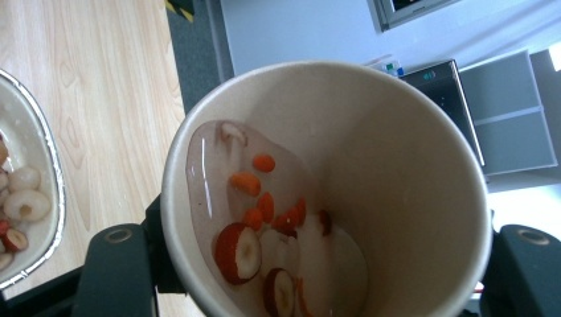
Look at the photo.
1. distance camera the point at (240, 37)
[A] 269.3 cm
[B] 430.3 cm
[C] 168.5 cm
C
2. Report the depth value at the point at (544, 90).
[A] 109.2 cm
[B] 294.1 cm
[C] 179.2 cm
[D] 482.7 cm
C
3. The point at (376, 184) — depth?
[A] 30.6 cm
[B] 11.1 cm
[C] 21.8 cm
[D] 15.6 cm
B
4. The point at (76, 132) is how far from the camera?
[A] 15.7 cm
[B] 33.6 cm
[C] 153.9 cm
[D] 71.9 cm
B
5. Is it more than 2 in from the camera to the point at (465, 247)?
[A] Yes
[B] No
A
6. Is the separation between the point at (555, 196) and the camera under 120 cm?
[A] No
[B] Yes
A
